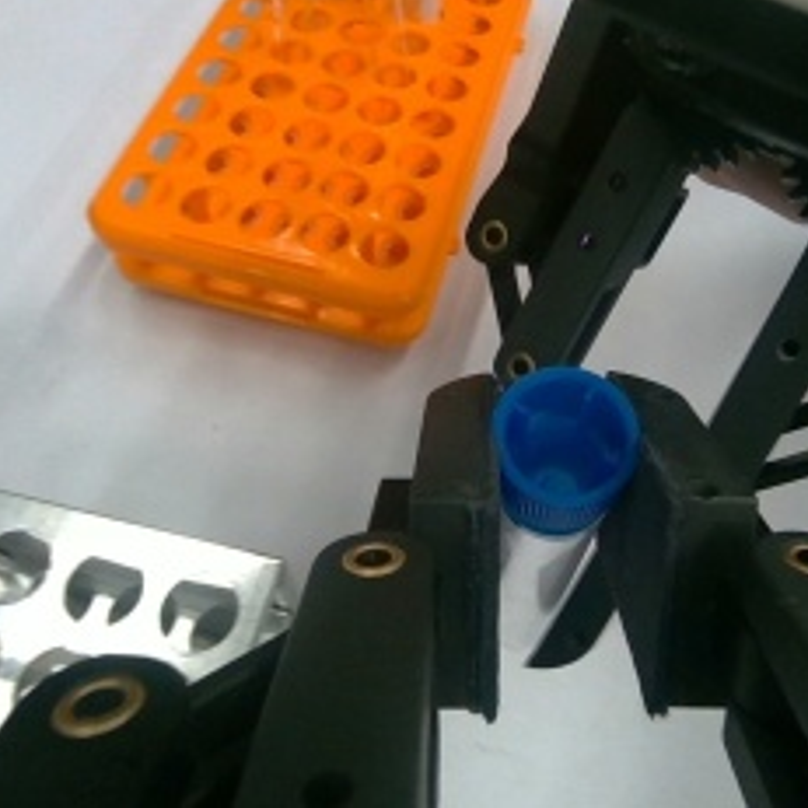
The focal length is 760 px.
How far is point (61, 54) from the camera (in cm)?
36.9
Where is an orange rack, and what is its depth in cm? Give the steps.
Location: (274, 211)
Edge pixels: (175, 77), (475, 170)
Span in the image = √((475 - 175)² + (170 - 77)²) = 314 px
True span ≈ 12.5 cm
Distance from the camera = focal length · true span / span in the image = 760 · 12.5 / 314 = 30.3 cm
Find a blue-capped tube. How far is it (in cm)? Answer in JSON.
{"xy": [564, 428], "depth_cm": 9.5}
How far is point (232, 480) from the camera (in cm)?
27.3
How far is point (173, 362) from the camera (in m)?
0.29
